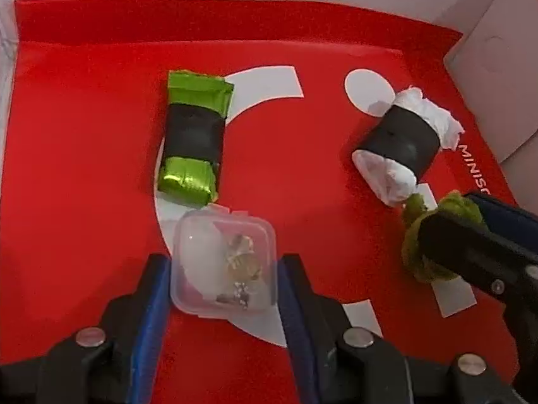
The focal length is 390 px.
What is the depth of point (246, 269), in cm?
12.3
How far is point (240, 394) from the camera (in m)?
0.110
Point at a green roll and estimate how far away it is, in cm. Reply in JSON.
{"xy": [196, 98], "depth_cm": 15.5}
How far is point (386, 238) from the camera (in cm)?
15.3
